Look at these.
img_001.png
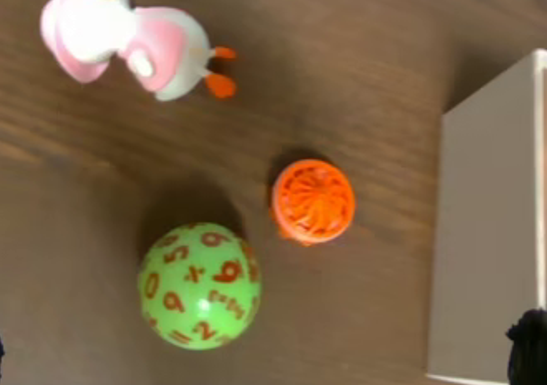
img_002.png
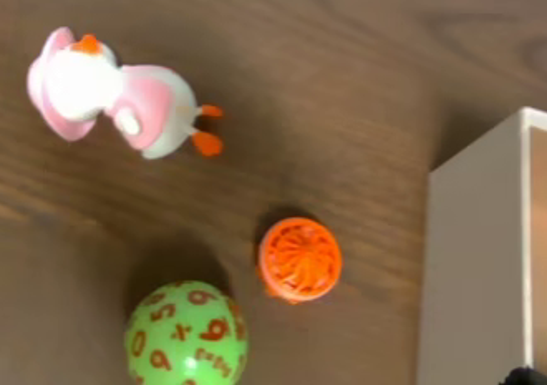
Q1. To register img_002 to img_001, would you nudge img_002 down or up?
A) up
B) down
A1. A

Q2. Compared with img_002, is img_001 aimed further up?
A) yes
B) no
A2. B

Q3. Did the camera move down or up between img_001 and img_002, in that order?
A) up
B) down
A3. A

